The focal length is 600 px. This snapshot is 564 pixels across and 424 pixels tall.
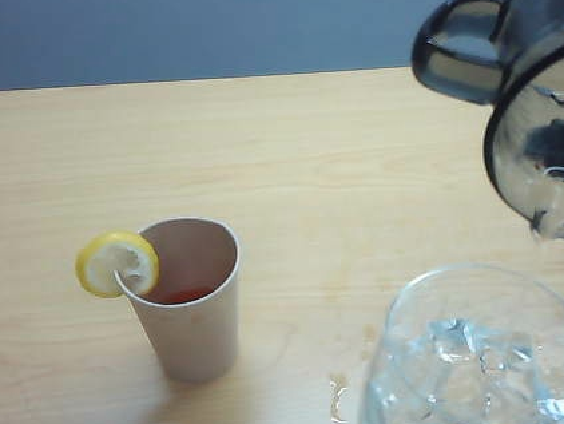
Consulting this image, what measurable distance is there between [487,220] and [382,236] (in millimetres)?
95

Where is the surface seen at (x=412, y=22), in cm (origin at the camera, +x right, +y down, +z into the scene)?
(15.1, -21.9, 70.8)

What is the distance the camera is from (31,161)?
0.604 metres

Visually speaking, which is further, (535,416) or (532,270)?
(532,270)

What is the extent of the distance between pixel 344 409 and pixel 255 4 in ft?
1.529

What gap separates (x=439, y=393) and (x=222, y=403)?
0.143m

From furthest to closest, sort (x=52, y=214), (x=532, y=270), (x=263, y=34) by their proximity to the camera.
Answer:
(x=263, y=34), (x=52, y=214), (x=532, y=270)

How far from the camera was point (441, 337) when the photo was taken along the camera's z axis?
425mm

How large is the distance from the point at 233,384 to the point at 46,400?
4.72 inches

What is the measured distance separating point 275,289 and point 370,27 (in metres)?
0.378

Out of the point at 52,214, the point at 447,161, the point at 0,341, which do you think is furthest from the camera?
the point at 447,161

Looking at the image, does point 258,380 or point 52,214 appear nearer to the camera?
point 258,380

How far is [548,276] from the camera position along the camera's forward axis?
1.527 ft

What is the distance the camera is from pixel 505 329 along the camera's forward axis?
1.403 feet

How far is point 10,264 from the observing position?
1.640ft

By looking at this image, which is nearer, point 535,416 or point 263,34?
point 535,416

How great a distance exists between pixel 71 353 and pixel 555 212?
1.176ft

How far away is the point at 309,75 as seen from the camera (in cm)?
72.0

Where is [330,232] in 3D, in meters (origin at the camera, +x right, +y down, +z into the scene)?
(0.041, 0.017, 0.514)

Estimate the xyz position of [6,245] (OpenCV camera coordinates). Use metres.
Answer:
(-0.224, 0.028, 0.517)

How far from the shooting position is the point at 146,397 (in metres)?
0.399

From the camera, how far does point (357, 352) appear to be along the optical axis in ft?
1.373

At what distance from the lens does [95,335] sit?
0.441 metres
